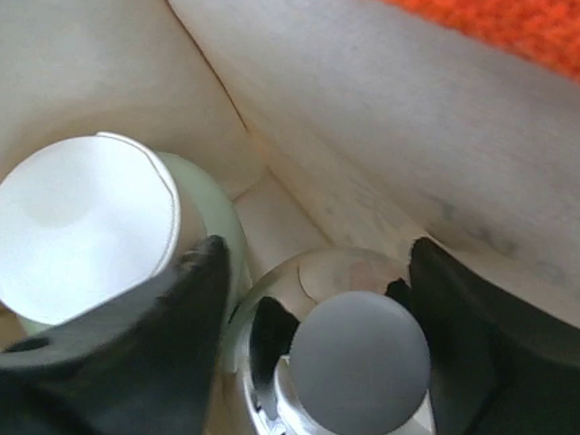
**Question:** So how far away from us is the round-capped bottle @ (82, 231) in this picture?
**Answer:** About 12.2cm.

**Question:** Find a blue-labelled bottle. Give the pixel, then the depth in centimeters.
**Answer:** No blue-labelled bottle visible.

**Question:** What's the distance from my viewpoint to pixel (485, 406)?
**Answer:** About 8.2cm.

**Question:** At what distance from the camera does pixel (133, 82) appear?
**Answer:** About 13.9cm.

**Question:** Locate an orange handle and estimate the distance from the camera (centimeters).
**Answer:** No orange handle in view.

